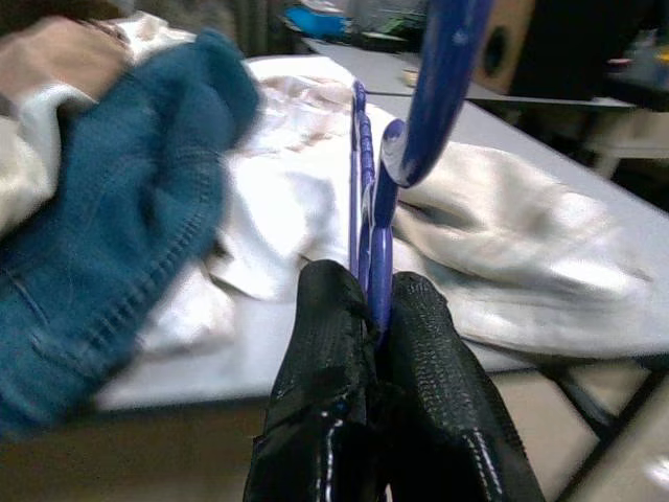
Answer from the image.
Relative to the camera, is the surface at (166,164) farther off than the surface at (122,234)? -> Yes
What depth would a depth sensor at the camera report for the surface at (89,265)? -> 217 mm
The surface at (12,135) or the surface at (40,298): which one is farther away from the camera? -> The surface at (12,135)
What depth does the camera see the surface at (583,354) at? -> 251 mm
What is the distance between the camera and the surface at (35,104)? -> 255 mm
Let me check the distance from the surface at (35,104) to the surface at (40,298). -> 121 mm
